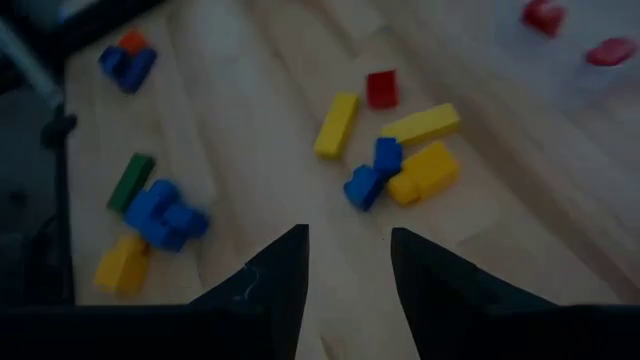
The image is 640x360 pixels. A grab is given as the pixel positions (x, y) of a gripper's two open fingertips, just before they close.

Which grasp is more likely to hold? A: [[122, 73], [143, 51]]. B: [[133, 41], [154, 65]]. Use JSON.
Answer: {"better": "B", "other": "too_narrow"}

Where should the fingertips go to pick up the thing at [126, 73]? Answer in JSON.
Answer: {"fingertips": [[112, 84], [152, 41]]}

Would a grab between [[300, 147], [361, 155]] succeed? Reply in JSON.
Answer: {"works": true}

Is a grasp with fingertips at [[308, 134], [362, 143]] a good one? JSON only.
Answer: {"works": true}

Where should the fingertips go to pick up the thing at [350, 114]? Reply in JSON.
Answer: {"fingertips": [[318, 125], [359, 132]]}

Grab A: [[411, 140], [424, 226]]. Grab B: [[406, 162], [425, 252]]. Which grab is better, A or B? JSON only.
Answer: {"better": "A", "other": "finger_hits_object"}

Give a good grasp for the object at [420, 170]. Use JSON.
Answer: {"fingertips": [[370, 145], [415, 214]]}

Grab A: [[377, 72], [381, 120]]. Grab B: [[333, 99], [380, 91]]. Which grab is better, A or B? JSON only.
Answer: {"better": "A", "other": "finger_hits_object"}

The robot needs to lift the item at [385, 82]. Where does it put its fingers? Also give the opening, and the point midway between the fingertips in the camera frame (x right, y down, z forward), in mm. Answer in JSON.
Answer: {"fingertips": [[358, 98], [407, 91]], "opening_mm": 52, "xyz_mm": [64, -93, 351]}

